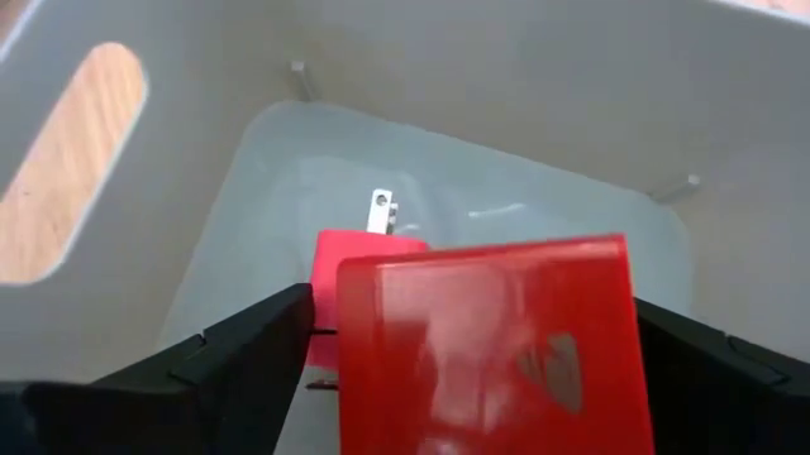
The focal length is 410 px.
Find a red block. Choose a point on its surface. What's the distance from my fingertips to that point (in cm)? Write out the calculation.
Where the fingertips would meet: at (446, 300), depth ≈ 10.9 cm
Red block: at (490, 349), depth ≈ 6.9 cm
Forward = object depth - fingertip depth = 6.9 - 10.9 = -4.0 cm
Right of the fingertips ≈ 0.4 cm
Down from the fingertips ≈ 0.2 cm
Total distance = √(forward² + right² + down²) = √((-4.0)² + 0.4² + 0.2²) = 4.0 cm
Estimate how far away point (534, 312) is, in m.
0.069
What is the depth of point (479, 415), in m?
0.068
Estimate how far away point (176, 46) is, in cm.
10.9
